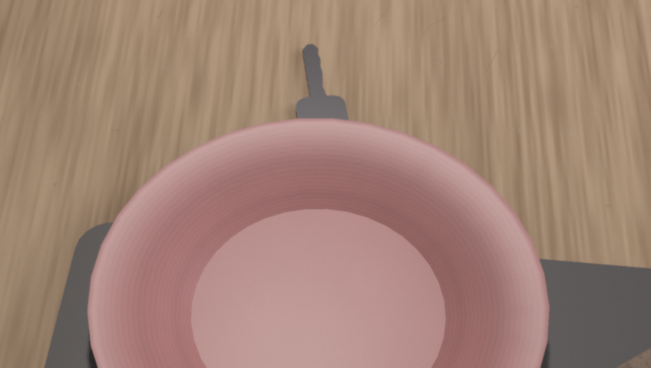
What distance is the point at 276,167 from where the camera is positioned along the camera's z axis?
536 millimetres

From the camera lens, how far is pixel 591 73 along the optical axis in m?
0.589

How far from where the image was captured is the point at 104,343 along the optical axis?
47.7 cm

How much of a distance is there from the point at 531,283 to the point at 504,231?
2.6 cm

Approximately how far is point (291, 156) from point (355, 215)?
3.6 cm

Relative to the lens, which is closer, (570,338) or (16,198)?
(570,338)

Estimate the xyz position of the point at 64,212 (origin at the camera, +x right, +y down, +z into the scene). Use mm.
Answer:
(-108, 12, 535)

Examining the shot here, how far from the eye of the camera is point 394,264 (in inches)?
20.32

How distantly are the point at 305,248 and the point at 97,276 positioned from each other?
0.084m

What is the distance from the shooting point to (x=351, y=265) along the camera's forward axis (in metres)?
0.516

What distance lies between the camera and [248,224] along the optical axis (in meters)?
0.527

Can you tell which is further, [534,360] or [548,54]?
[548,54]

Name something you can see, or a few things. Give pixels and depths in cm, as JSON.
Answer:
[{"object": "key", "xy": [317, 92], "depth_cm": 57.5}]

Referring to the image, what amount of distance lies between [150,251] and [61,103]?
10.2cm

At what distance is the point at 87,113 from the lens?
0.569m

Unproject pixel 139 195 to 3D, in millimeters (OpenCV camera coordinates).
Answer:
(-74, 4, 518)

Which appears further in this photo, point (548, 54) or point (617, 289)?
point (548, 54)

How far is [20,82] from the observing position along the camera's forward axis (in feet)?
1.900
